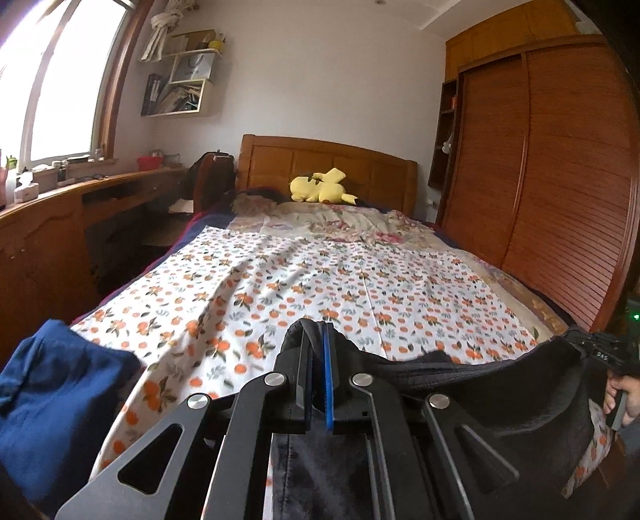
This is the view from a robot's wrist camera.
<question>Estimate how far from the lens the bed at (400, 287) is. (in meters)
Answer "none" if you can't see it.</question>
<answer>Around 0.77 m.</answer>
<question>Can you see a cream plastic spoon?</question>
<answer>No.</answer>
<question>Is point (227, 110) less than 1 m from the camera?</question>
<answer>No.</answer>
